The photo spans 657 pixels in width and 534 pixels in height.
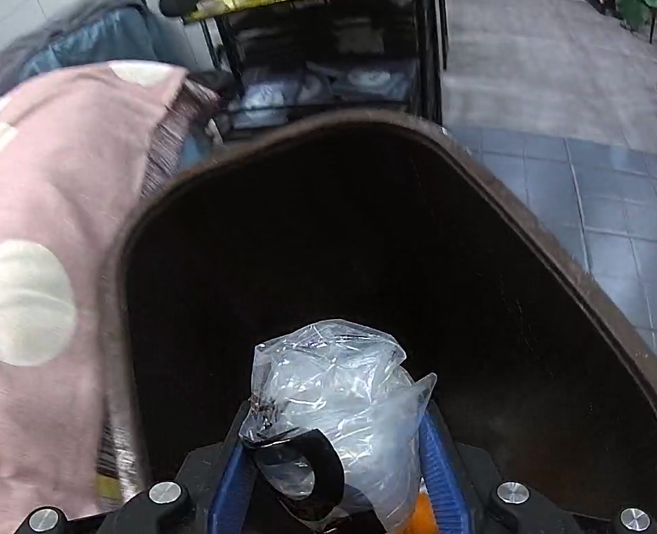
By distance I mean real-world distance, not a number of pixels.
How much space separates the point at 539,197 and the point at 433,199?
40.21 inches

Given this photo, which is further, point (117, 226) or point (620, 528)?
point (117, 226)

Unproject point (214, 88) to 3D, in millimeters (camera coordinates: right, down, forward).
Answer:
(-222, -353, 762)

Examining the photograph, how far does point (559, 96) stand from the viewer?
167.3 centimetres

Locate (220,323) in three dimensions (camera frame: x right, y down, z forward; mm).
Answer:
(-84, 43, 320)

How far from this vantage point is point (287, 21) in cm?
64.9

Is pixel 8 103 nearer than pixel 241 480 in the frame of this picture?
No

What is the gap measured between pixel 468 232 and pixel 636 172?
1338 millimetres

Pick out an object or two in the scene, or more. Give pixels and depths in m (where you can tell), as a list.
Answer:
- dark bin [477, 248]: 0.230 m
- clear plastic bag [339, 394]

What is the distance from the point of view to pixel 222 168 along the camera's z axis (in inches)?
10.07

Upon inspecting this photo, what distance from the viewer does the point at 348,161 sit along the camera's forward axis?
0.902 ft

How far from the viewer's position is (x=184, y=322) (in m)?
0.271

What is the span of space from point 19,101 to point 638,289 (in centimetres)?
120.8

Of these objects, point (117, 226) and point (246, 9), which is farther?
point (246, 9)

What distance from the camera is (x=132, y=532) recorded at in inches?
2.25

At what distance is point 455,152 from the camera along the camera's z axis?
8.91 inches

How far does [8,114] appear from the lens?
0.991 feet

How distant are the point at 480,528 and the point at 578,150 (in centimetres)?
151.1
